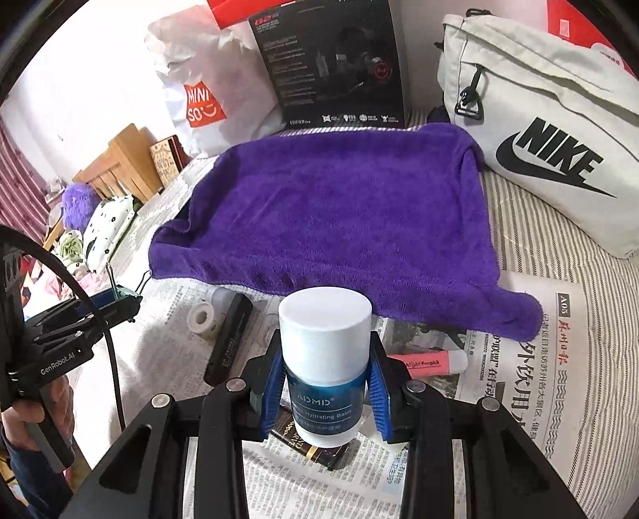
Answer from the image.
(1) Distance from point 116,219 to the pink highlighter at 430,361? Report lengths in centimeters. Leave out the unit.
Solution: 131
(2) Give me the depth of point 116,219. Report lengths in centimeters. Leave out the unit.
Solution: 91
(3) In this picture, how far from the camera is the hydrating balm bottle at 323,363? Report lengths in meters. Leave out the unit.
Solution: 0.08
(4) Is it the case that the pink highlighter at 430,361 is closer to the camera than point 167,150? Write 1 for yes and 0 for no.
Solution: 1
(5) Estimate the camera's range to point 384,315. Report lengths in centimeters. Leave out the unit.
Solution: 18
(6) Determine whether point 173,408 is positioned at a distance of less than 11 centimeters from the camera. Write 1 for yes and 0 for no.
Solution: 1
